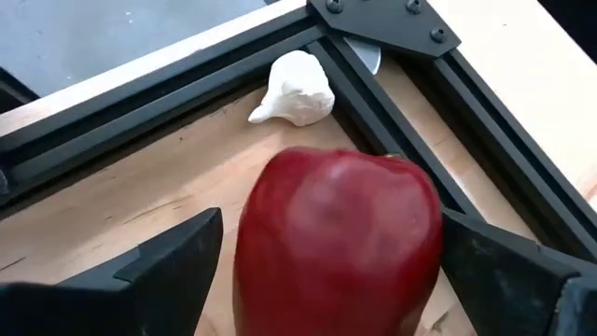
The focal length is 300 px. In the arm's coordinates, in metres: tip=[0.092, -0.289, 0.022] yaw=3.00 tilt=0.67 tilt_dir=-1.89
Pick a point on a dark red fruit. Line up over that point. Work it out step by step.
Dark red fruit: at (337, 252)
Going straight down, the gripper lands at: (335, 220)
Error right in the picture ≈ -0.005 m
Error up in the picture ≈ -0.012 m
Picture right, in the arm's axes = (cos(yaw), sin(yaw)) = (cos(3.00), sin(3.00)) = (-0.990, 0.141)
Picture up, in the arm's axes = (-sin(yaw), cos(yaw)) = (-0.141, -0.990)
Move = error right * picture right + error up * picture up = -0.005 * (-0.990, 0.141) + (-0.012) * (-0.141, -0.990) = (0.007, 0.011) m
Target = tip + move = (0.092, -0.289) + (0.007, 0.011) = (0.099, -0.278) m
Distance to move = sqrt(0.007^2 + 0.011^2) = 0.013 m
Lined up before moving (within 0.02 m)? 0.013 < 0.02, so yes
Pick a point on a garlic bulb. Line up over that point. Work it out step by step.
Garlic bulb: at (294, 89)
Going straight down, the gripper lands at: (335, 220)
Error right in the picture ≈ -0.014 m
Error up in the picture ≈ 0.059 m
Picture right, in the arm's axes = (cos(yaw), sin(yaw)) = (cos(3.00), sin(3.00)) = (-0.990, 0.141)
Picture up, in the arm's axes = (-sin(yaw), cos(yaw)) = (-0.141, -0.990)
Move = error right * picture right + error up * picture up = -0.014 * (-0.990, 0.141) + 0.059 * (-0.141, -0.990) = (0.006, -0.060) m
Target = tip + move = (0.092, -0.289) + (0.006, -0.060) = (0.098, -0.349) m
Distance to move = sqrt(0.006^2 + (-0.060)^2) = 0.060 m
Lined up before moving (within 0.02 m)? 0.060 >= 0.02, so no
